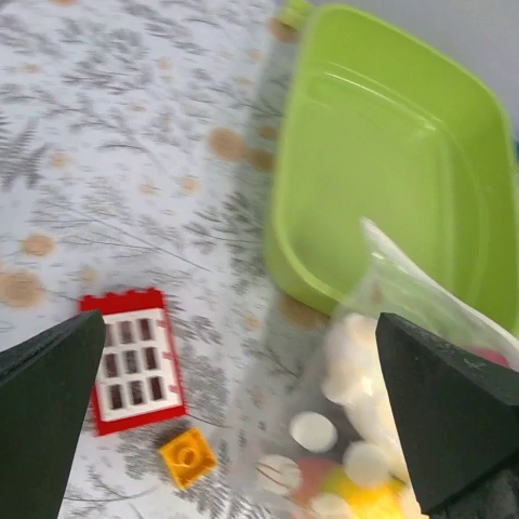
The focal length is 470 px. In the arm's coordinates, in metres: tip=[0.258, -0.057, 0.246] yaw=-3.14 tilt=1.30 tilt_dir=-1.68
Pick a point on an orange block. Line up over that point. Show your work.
Orange block: pixel (187, 454)
Going straight down, the gripper lands at: (127, 398)
Gap right in the picture ≈ 0.051 m
Gap up in the picture ≈ -0.035 m
Picture right, in the arm's axes = (cos(yaw), sin(yaw)) = (cos(-3.14), sin(-3.14)) = (-1.000, -0.002)
Picture up, in the arm's axes = (-sin(yaw), cos(yaw)) = (0.002, -1.000)
Move = gap right · picture right + gap up · picture up = 0.051 · (-1.000, -0.002) + (-0.035) · (0.002, -1.000) = (-0.051, 0.035) m
New position = tip + move = (0.258, -0.057) + (-0.051, 0.035) = (0.207, -0.022) m
Distance to move = √((-0.051)² + 0.035²) = 0.062 m
Lined up already (within 0.02 m)? 0.062 ≥ 0.02, so no
